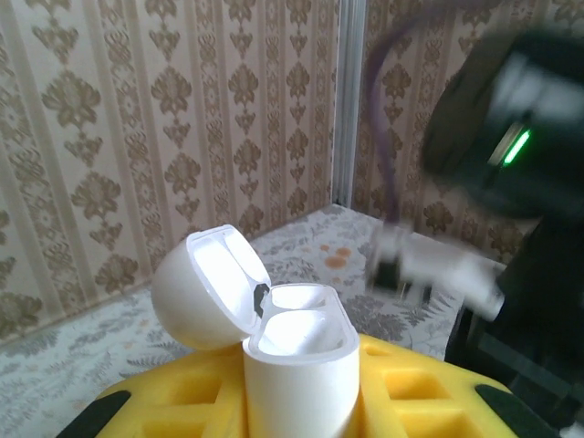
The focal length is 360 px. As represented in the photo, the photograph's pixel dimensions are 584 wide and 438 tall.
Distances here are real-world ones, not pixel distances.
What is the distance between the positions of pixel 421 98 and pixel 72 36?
609 millimetres

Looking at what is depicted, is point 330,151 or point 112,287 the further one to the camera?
point 330,151

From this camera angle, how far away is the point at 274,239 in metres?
0.731

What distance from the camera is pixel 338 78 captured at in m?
0.812

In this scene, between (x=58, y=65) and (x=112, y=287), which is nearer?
(x=58, y=65)

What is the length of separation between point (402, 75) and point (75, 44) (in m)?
0.588

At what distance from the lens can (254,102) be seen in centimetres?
67.4

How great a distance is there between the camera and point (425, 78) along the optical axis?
0.707 meters

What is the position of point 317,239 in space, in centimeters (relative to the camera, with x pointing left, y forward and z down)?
(-4.5, 73.1, 4.1)

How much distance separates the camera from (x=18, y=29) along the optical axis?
0.406m

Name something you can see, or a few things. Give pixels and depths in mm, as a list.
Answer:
- white charging case (299, 365): 56 mm

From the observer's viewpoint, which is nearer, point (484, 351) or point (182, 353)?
point (484, 351)

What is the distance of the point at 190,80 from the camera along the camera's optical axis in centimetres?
56.9

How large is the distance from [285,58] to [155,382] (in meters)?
0.715

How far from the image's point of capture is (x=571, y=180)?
5.07 inches

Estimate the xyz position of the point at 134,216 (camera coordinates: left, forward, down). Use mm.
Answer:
(259, 572, -5)

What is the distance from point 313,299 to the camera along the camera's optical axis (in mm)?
90

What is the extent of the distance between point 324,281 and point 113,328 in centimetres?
32.5
